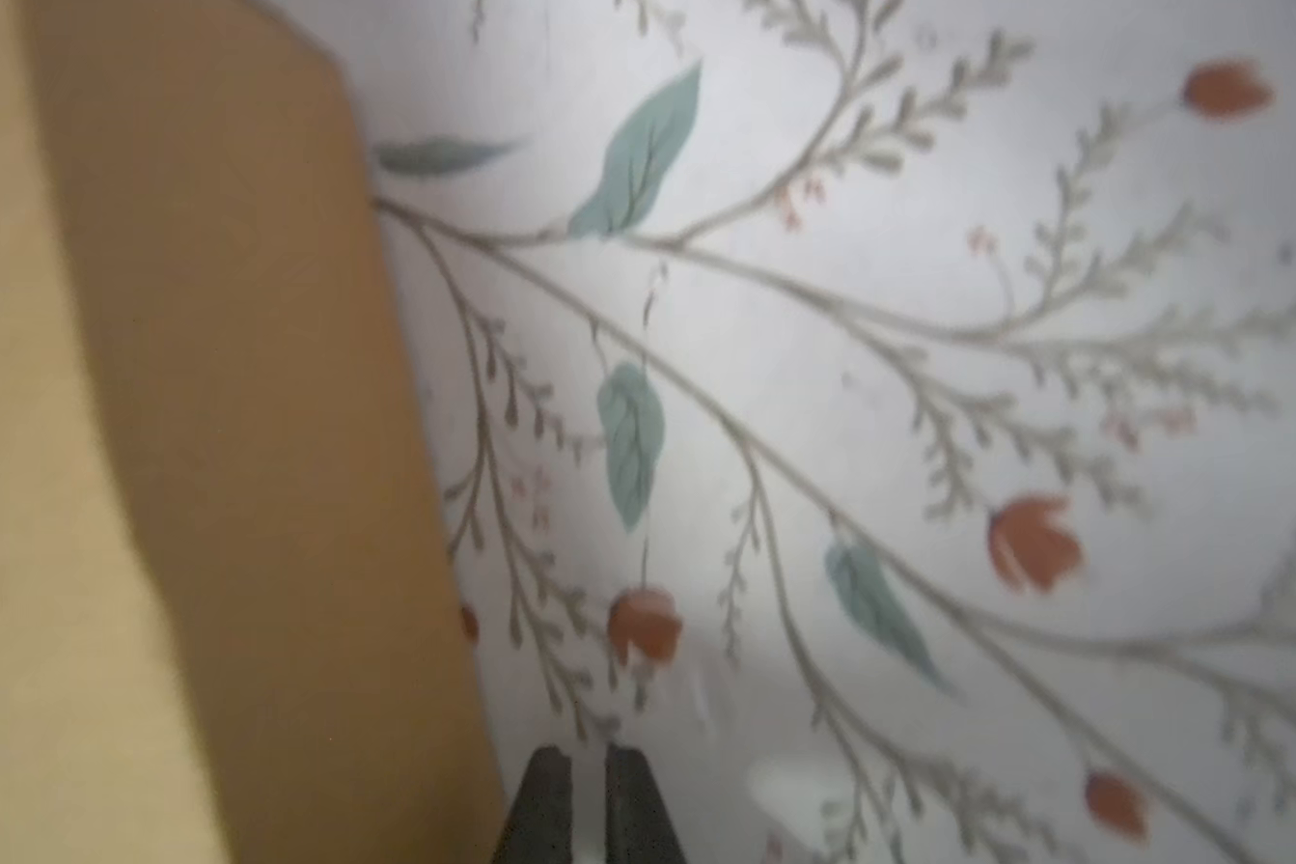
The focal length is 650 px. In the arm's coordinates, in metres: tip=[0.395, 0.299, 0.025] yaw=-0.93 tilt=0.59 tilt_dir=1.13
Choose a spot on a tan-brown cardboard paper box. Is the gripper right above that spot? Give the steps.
Tan-brown cardboard paper box: pixel (78, 737)
Going straight down, the gripper lands at: (607, 768)
Error right in the image: about -0.034 m
Error up in the image: about 0.022 m
Image right, in the arm's axes = (cos(yaw), sin(yaw)) = (cos(-0.93), sin(-0.93)) = (0.598, -0.802)
Image up, in the arm's axes = (-sin(yaw), cos(yaw)) = (0.802, 0.598)
Move = error right * image right + error up * image up = -0.034 * (0.598, -0.802) + 0.022 * (0.802, 0.598) = (-0.003, 0.040) m
New position = tip + move = (0.395, 0.299) + (-0.003, 0.040) = (0.392, 0.339) m
Length of the move = sqrt((-0.003)^2 + 0.040^2) = 0.040 m
Lined up (within 0.02 m)? 0.040 >= 0.02, so no
